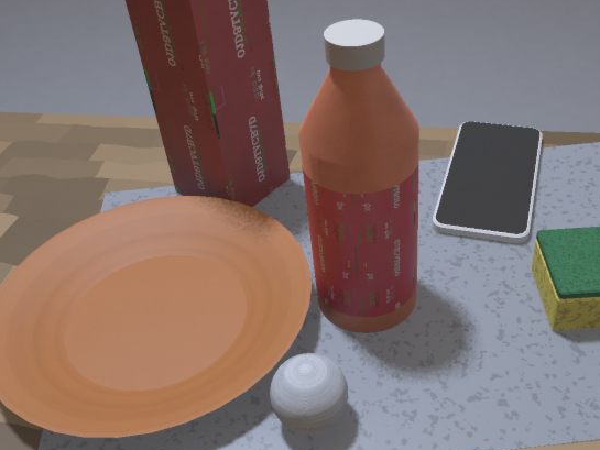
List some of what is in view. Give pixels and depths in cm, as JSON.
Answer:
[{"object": "plate", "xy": [145, 316], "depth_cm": 47.0}, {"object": "phone", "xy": [490, 183], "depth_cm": 53.5}, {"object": "bottle", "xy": [361, 185], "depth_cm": 36.9}]

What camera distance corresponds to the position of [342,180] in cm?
37.0

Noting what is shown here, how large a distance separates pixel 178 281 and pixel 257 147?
0.376ft

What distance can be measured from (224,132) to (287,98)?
6.145 feet

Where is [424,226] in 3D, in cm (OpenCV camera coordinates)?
(9.1, 0.1, 51.7)

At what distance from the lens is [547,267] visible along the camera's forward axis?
429 millimetres

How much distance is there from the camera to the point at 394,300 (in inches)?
16.98

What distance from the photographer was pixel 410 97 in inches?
89.46

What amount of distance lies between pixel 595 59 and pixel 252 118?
216.2 cm

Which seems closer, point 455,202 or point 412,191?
point 412,191

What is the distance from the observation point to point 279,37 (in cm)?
268.3

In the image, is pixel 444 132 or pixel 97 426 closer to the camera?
pixel 97 426

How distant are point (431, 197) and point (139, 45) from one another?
0.782 feet

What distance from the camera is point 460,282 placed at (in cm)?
47.0

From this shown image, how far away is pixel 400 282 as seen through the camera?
42.4 cm

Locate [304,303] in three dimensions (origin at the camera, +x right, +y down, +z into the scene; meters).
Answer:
(0.003, 0.048, 0.438)

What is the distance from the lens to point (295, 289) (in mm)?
453

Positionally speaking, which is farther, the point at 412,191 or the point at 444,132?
the point at 444,132
